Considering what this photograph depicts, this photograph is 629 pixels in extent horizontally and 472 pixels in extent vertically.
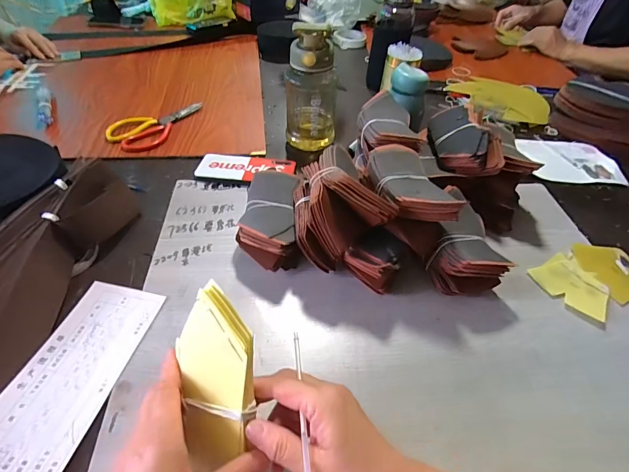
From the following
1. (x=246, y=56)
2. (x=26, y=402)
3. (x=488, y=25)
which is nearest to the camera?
(x=26, y=402)

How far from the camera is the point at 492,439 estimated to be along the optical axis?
1.150ft

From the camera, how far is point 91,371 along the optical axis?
37.3 centimetres

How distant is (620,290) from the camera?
19.50 inches

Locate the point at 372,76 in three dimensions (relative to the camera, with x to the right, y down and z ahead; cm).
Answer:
(14.6, -40.0, 91.7)

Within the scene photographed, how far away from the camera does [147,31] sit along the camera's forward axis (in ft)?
3.994

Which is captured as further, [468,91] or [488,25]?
[488,25]

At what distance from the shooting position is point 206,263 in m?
0.483

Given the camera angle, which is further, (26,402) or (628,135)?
(628,135)

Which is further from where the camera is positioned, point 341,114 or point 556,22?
point 556,22

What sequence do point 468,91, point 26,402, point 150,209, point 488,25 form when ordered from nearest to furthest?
1. point 26,402
2. point 150,209
3. point 468,91
4. point 488,25

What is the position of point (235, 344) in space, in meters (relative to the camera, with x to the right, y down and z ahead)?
(-0.060, 0.082, 0.276)

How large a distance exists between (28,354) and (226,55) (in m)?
0.897

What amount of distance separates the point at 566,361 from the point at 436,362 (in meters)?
0.153

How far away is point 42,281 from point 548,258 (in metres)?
0.660

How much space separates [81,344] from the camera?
0.391 metres

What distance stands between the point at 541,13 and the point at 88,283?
186.4cm

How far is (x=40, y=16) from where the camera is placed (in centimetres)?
147.7

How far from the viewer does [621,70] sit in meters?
1.142

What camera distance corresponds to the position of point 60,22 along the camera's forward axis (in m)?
1.194

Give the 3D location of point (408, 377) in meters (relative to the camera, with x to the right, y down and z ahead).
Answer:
(0.099, 0.150, 0.386)

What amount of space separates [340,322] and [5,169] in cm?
51.9

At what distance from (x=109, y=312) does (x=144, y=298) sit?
0.039 m
